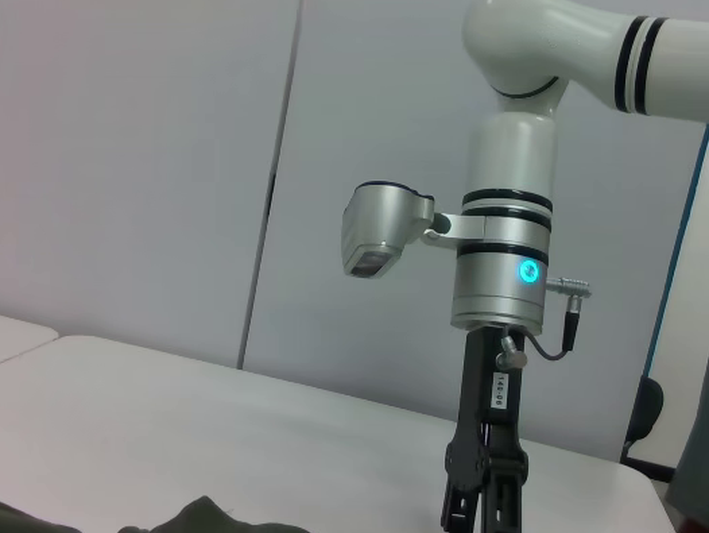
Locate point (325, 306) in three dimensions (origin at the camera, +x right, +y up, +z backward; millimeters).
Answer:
(-29, -41, -834)

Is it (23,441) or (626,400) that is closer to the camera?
(23,441)

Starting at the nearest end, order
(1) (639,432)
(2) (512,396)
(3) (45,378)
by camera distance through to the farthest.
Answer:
(2) (512,396) → (3) (45,378) → (1) (639,432)

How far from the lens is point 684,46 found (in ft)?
1.493

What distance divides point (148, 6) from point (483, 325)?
1.697 ft

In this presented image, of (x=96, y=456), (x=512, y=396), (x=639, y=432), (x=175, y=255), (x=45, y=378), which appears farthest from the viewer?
(x=639, y=432)

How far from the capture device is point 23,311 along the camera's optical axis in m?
0.887

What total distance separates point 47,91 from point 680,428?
230.3cm

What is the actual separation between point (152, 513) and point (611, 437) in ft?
1.539

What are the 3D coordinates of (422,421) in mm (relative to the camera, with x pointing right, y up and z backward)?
(65, -149, -792)

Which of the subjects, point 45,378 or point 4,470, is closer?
point 4,470

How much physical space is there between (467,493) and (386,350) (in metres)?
0.341

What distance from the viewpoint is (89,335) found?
0.877 metres

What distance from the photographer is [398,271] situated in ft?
2.677

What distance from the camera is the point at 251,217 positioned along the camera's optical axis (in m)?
0.832

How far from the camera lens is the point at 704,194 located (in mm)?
2449

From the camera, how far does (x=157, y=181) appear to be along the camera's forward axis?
2.761 ft

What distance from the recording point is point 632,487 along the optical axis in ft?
2.403

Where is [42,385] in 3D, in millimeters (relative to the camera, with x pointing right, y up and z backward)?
(-266, -101, -708)

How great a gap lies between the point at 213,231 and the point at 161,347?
5.40 inches

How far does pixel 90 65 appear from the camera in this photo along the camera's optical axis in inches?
32.83

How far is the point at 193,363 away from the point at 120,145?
236mm
